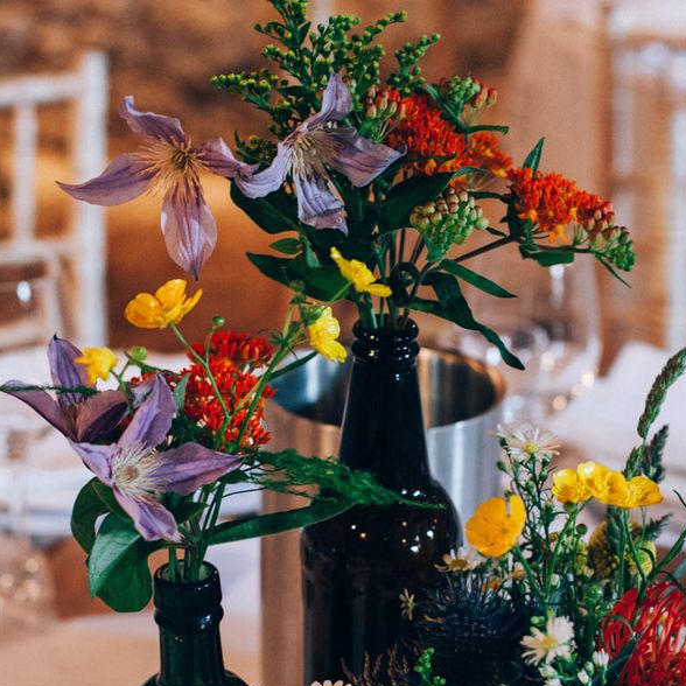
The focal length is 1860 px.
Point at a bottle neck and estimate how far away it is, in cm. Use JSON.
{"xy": [385, 408], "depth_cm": 82.0}
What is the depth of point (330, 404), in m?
0.972
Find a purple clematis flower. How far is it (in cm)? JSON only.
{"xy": [169, 179], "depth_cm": 75.8}
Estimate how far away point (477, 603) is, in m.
0.759
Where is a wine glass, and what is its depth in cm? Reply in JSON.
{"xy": [545, 338], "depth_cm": 126.8}
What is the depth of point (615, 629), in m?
0.743
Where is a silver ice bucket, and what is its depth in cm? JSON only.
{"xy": [317, 433], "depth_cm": 89.3}
